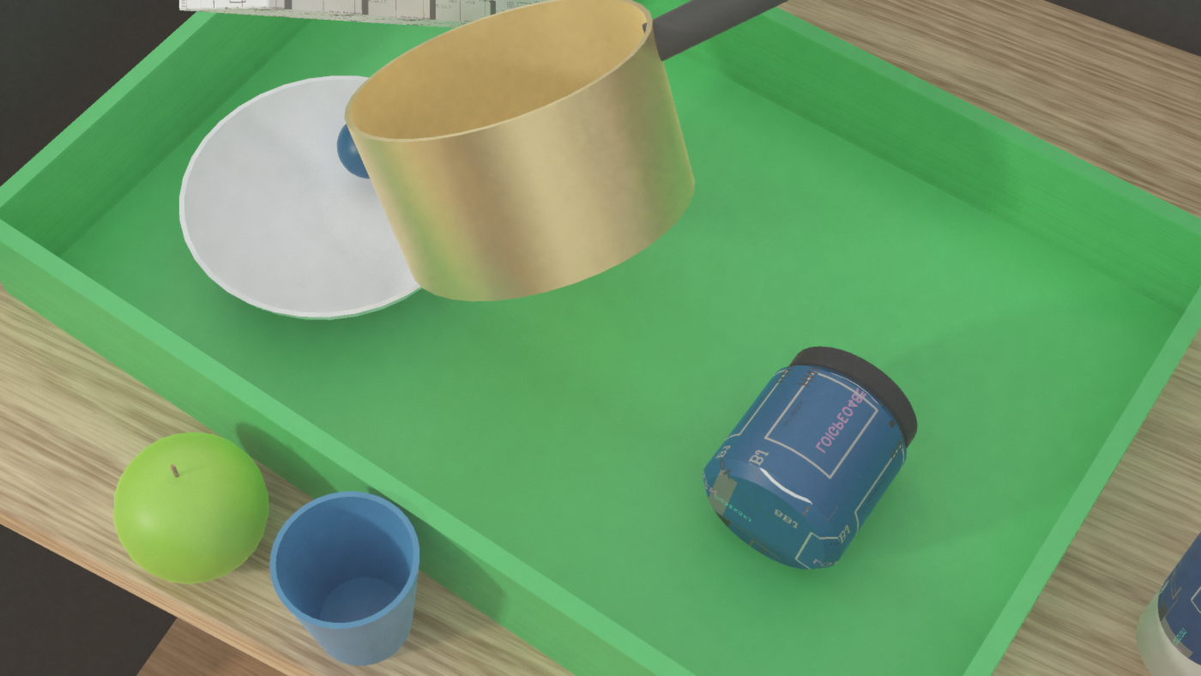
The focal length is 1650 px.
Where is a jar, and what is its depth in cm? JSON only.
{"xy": [811, 457], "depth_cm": 83.5}
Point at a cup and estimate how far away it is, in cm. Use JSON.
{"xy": [349, 574], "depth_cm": 88.4}
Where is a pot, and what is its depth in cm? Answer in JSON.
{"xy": [544, 163], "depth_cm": 80.6}
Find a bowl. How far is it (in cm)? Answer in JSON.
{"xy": [291, 209], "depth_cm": 101.6}
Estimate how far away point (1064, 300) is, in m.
0.987
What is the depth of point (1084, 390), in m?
0.954
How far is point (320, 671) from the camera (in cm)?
86.5
